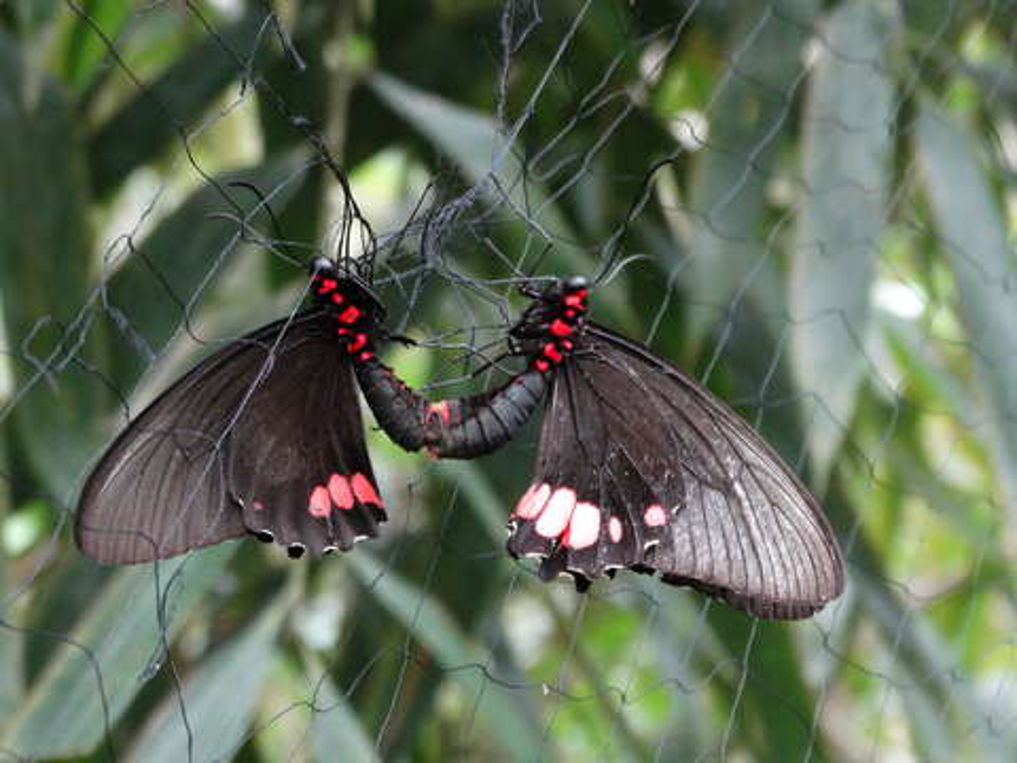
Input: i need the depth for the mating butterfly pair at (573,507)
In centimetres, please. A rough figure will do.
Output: Approx. 30 centimetres
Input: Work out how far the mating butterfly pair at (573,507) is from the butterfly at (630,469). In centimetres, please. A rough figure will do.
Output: Approx. 1 centimetre
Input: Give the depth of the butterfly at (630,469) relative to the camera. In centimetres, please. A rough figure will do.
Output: Approx. 31 centimetres
